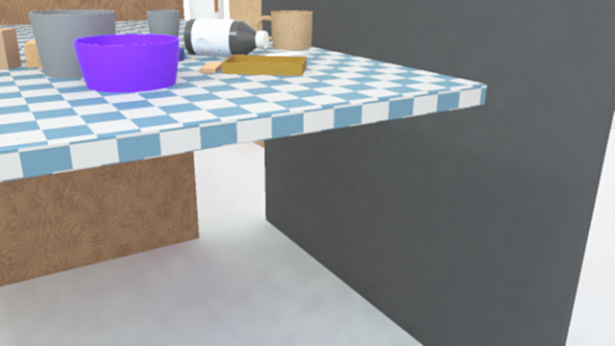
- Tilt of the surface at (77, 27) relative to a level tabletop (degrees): 87
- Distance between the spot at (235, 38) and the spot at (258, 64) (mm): 156
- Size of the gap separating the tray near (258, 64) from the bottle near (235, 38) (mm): 62
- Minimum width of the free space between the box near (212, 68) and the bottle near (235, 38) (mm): 78
